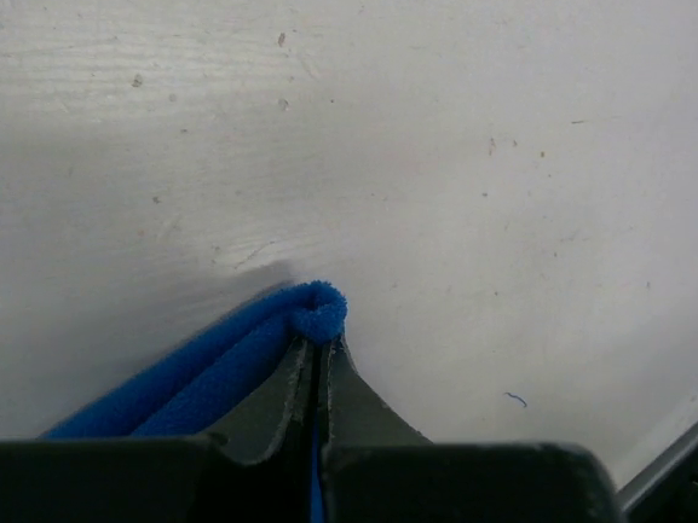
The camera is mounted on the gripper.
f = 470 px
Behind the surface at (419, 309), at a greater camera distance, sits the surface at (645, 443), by 17 cm.
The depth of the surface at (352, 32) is 15 cm.
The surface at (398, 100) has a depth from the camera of 17 cm.
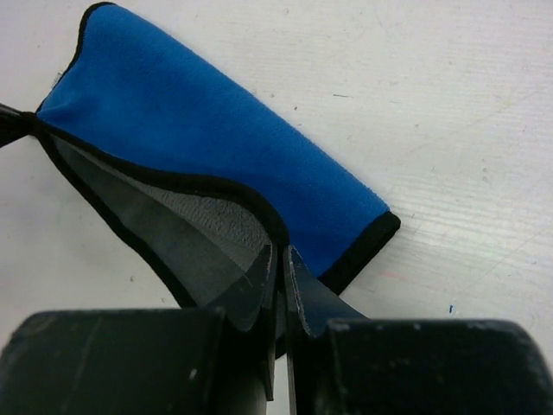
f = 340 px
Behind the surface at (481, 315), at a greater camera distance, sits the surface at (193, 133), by 7 cm.
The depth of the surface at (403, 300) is 18 cm.
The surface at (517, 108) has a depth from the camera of 18 cm.
